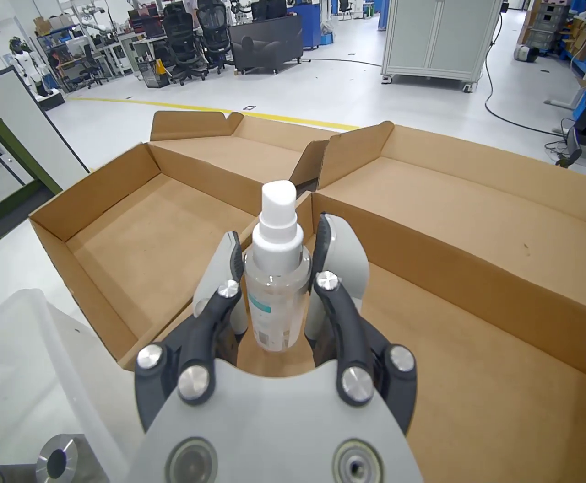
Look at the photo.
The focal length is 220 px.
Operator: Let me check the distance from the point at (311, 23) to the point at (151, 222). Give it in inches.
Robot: 143.2 in
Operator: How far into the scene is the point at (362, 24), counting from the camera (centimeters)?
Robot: 361.0 cm
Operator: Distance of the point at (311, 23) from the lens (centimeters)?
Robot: 269.5 cm
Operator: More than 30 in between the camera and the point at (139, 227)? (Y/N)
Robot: N
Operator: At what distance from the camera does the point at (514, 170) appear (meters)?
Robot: 0.262 m
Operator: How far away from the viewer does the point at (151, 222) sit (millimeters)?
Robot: 337 mm
